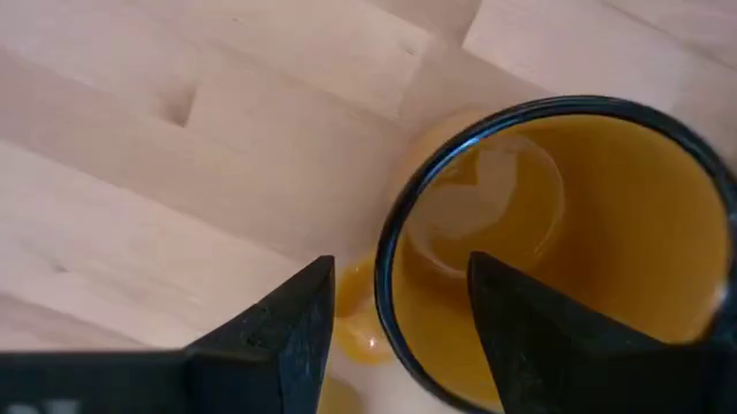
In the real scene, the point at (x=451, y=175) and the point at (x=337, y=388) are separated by 0.147 m, point to point.
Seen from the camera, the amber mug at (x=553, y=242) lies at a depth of 0.189 m.
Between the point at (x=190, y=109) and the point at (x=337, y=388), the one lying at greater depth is the point at (x=337, y=388).
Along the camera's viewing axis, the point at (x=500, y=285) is 0.084 m out.
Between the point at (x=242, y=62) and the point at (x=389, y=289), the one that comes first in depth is the point at (x=389, y=289).
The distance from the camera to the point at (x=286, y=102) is 0.190 m.
